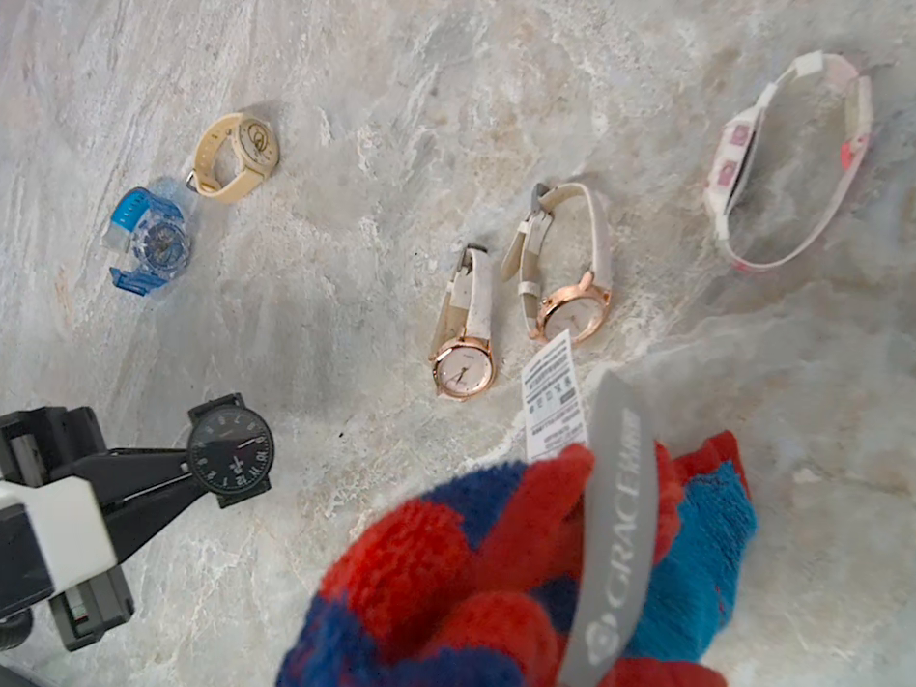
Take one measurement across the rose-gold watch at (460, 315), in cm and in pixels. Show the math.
Real size ≈ 6.4 cm
Edges: (459, 261), (464, 399)
Apparent size = √((464 - 459)² + (399 - 261)²) = 138 px
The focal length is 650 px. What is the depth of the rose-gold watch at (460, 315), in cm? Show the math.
Depth = focal length · real size / apparent size = 650 · 6.4 / 138 = 30.1 cm
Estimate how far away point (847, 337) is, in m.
0.23
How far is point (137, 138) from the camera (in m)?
0.52
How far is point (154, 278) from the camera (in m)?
0.47
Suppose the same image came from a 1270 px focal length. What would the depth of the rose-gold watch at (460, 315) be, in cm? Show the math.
Depth = focal length · real size / apparent size = 1270 · 6.4 / 138 = 58.9 cm
